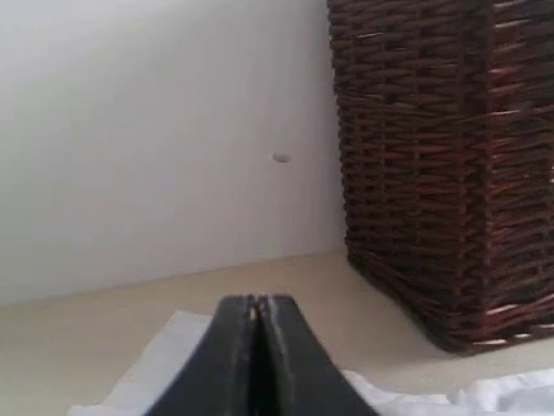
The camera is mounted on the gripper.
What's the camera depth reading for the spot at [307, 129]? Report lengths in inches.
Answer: 26.0 inches.
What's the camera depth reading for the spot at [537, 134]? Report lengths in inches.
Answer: 17.2 inches.
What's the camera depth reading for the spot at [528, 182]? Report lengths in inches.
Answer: 18.3 inches.
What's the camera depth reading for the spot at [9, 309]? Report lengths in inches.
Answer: 25.5 inches.
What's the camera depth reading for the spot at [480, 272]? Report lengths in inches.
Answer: 19.4 inches.
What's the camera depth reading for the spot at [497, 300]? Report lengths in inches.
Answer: 19.8 inches.
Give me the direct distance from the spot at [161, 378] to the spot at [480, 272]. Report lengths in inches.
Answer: 10.5 inches.
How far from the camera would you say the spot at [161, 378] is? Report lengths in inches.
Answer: 20.2 inches.
